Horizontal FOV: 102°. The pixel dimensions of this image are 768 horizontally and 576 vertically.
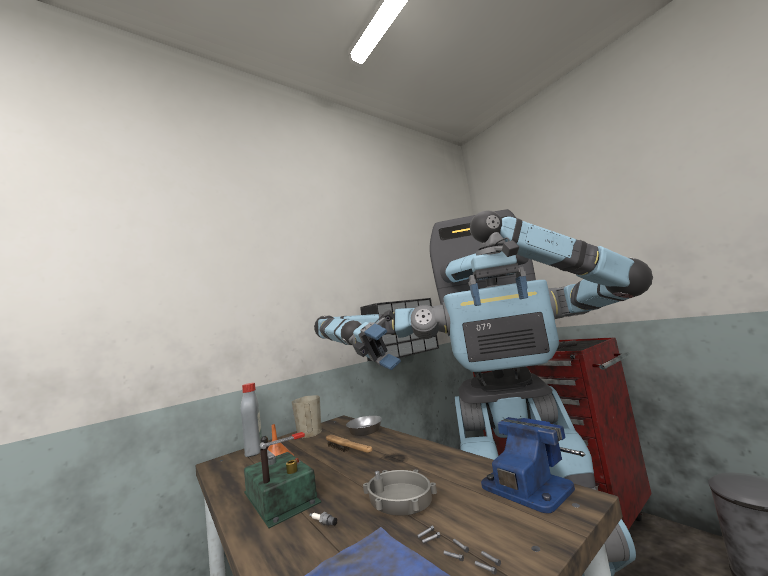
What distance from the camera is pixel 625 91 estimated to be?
171.2 cm

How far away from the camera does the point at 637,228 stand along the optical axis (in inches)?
66.89

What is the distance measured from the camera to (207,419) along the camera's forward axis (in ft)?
4.051

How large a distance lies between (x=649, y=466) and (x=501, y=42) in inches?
94.99

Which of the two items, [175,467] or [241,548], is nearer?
[241,548]

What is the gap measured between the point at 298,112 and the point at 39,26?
98.5 cm

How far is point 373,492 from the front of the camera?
779 mm

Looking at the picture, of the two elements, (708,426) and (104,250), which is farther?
(708,426)

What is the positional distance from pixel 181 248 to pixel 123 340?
40.1 centimetres

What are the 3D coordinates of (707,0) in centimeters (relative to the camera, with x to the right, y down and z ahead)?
(150.2, -133.5, 145.2)

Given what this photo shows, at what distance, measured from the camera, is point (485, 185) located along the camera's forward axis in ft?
7.998

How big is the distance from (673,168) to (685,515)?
5.797ft

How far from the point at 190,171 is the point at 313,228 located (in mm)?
587

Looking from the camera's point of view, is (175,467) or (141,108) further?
(141,108)

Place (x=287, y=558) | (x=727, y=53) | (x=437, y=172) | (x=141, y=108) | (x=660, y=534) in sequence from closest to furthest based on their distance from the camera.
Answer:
(x=287, y=558) < (x=141, y=108) < (x=727, y=53) < (x=660, y=534) < (x=437, y=172)

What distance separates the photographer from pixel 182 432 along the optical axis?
1.181 metres

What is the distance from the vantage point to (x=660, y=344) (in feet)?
5.399

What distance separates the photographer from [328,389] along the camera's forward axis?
1551 millimetres

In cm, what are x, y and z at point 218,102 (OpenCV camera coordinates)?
(-78.5, -88.0, 148.4)

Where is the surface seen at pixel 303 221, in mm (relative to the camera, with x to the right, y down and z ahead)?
(-421, -347, 1634)

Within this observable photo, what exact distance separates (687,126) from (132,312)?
2.592 metres

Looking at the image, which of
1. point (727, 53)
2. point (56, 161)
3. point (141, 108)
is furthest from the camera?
point (727, 53)

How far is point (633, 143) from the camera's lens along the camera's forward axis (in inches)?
66.73
